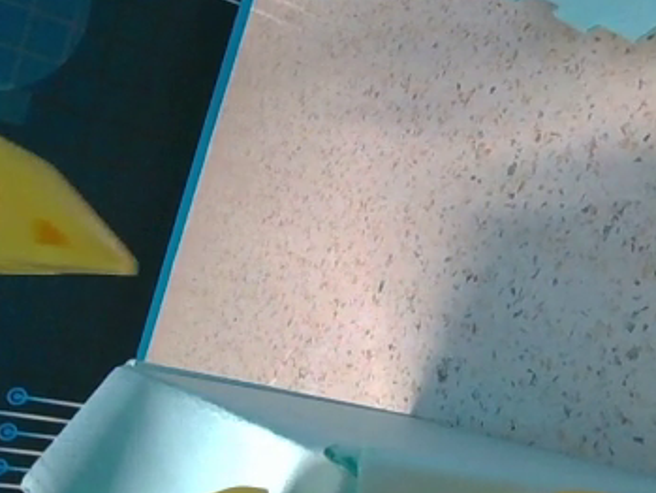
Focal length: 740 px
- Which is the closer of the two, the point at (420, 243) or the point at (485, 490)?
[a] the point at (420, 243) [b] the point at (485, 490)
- b
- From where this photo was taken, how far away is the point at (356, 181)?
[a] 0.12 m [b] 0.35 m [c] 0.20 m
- b
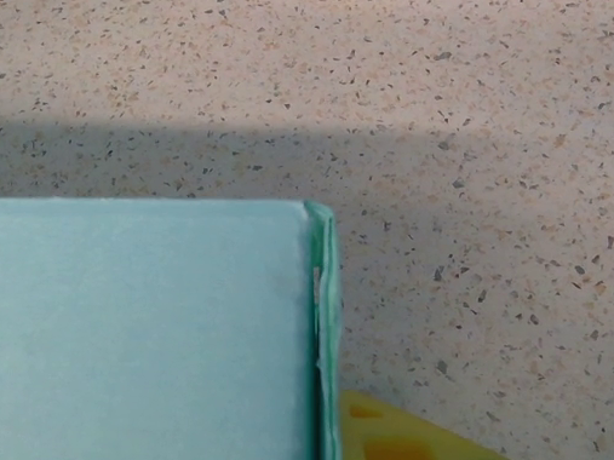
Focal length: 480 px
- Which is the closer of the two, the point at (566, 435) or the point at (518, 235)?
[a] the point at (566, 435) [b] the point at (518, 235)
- a
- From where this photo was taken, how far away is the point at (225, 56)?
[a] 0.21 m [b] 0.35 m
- a
